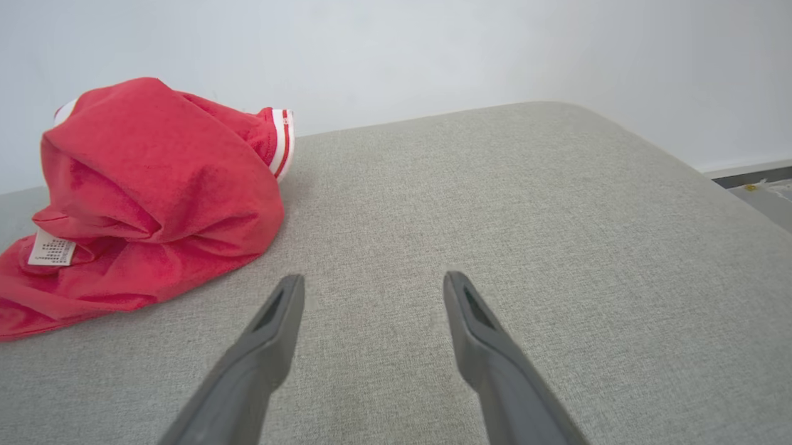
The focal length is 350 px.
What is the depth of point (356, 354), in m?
0.20
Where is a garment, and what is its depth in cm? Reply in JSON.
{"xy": [142, 204], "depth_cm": 19.3}
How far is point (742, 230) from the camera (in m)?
0.25
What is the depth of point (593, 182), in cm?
30.1
